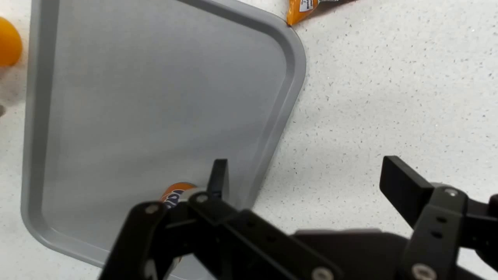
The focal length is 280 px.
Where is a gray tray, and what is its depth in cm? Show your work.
Location: (166, 77)
Endpoints: (25, 126), (279, 138)
Apparent size = sqrt((279 - 25)^2 + (138 - 126)^2) = 254 px
Actual size ≈ 31.8 cm
Distance = focal length * actual size / apparent size = 280 * 31.8 / 254 = 35.1 cm
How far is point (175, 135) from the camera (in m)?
0.356
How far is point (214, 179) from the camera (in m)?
0.133
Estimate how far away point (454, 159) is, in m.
0.327
